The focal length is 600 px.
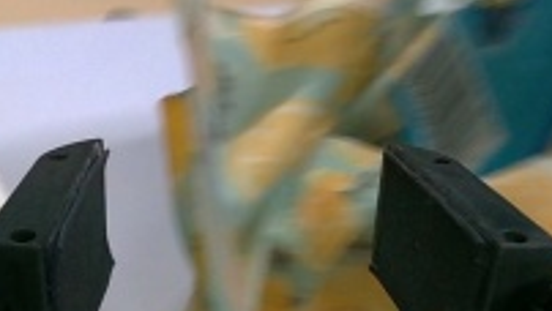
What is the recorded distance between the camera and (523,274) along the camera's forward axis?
0.260 ft

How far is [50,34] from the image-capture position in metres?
0.375

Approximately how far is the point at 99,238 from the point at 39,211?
1.9cm

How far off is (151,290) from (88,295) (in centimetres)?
19.2

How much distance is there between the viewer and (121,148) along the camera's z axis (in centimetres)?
33.1

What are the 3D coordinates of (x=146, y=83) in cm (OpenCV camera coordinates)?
(-8.4, -4.7, 37.9)

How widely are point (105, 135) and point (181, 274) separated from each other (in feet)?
0.318

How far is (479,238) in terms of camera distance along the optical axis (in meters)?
0.081

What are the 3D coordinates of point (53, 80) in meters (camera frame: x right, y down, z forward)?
(-0.134, -0.045, 0.347)

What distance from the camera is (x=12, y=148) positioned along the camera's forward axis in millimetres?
297

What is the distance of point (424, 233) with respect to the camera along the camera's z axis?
9.4cm

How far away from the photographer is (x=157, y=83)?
1.261 feet

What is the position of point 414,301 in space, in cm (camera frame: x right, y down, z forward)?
(2.2, 2.4, 9.8)

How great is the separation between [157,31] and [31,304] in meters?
0.373

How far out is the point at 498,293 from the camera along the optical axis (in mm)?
80

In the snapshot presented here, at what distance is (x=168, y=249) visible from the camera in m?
0.298
